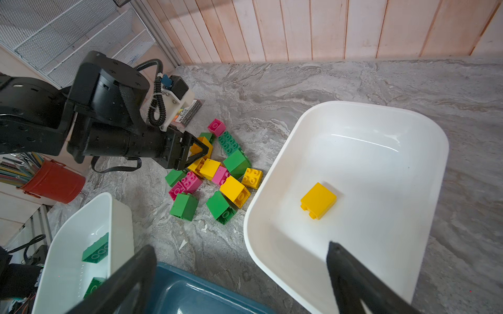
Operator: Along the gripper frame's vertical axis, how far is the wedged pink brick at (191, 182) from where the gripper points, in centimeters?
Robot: 12.5 cm down.
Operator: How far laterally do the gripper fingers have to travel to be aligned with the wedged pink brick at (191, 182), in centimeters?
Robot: 9.5 cm to the left.
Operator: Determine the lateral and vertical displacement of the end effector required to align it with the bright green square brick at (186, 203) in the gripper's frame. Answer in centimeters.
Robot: 9.6 cm to the left, then 13.8 cm down.
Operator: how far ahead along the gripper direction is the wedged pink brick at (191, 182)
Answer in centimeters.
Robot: 23.7 cm.
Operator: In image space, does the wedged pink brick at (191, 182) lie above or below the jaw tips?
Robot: Above.
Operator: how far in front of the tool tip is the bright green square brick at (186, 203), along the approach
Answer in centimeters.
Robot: 19.3 cm.
